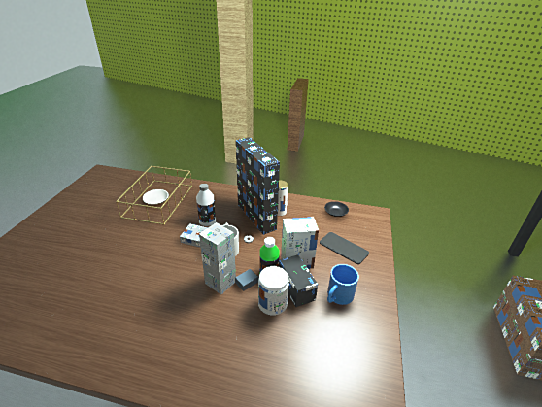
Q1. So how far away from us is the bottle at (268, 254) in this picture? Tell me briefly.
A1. Close to 1.016 m.

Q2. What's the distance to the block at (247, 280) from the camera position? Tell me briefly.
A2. The depth is 1.038 m.

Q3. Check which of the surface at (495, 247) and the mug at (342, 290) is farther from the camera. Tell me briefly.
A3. The surface at (495, 247) sits farther back.

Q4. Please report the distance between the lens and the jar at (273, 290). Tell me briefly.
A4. I'd say 0.910 m.

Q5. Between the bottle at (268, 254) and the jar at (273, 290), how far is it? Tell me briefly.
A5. I get 0.132 m.

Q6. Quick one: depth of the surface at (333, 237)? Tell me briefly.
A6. About 1.228 m from the camera.

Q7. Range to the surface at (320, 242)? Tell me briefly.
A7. It's roughly 1.207 m from the lens.

